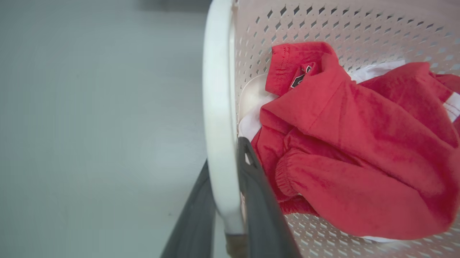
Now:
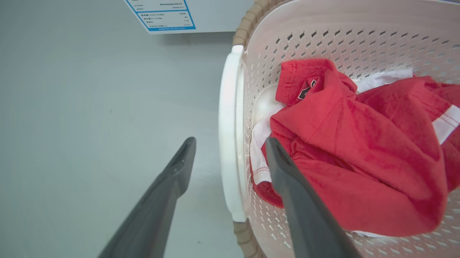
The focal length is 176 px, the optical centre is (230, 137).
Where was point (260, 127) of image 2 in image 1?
[247, 120]
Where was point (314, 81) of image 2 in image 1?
[309, 67]
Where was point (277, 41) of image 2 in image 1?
[269, 13]
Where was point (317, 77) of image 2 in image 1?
[313, 62]
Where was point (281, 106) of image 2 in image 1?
[271, 98]
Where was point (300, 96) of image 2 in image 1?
[293, 85]
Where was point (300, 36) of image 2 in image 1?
[294, 11]
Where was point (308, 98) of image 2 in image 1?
[306, 81]
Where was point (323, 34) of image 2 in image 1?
[319, 11]
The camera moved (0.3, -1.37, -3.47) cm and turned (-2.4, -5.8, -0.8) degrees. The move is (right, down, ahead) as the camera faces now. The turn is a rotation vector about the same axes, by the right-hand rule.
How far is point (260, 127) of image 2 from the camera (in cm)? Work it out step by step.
Same point in image 1: (247, 120)
Lens distortion: small
With the camera's turn undone = (247, 120) rotated by (2.4, 5.8, 0.8) degrees = (266, 113)
Parallax in y = 113 - 127 = -14 px
Pixels from centre = 113 - 137 = -24 px
Depth = (focal length * move down - pixels from centre * move ahead) / parallax = (176 * (-1.37) - (-24) * (-3.47)) / (-14) = (-241.12 - 83.28) / (-14) = -324.4 / (-14) = 23.2 cm
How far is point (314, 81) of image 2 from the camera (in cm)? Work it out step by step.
Same point in image 1: (309, 67)
Lens distortion: small
With the camera's turn undone = (309, 67) rotated by (2.4, 5.8, 0.8) degrees = (334, 56)
Parallax in y = 56 - 81 = -25 px
Pixels from centre = 56 - 137 = -81 px
Depth = (focal length * move down - pixels from centre * move ahead) / parallax = (176 * (-1.37) - (-81) * (-3.47)) / (-25) = (-241.12 - 281.07) / (-25) = -522.19 / (-25) = 20.9 cm
